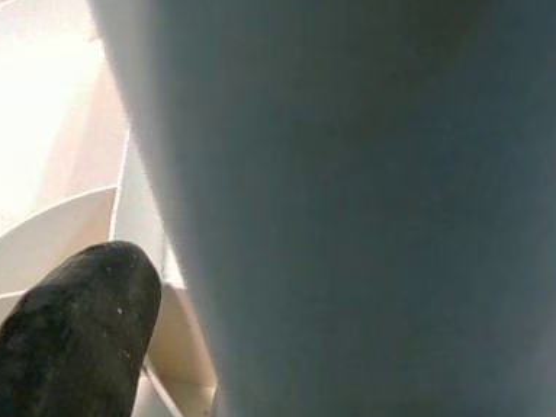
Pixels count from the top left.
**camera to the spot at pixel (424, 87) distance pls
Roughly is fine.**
roughly 51 mm

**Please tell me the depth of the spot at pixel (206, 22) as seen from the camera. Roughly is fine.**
roughly 75 mm

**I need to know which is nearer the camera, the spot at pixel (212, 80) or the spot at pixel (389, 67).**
the spot at pixel (389, 67)

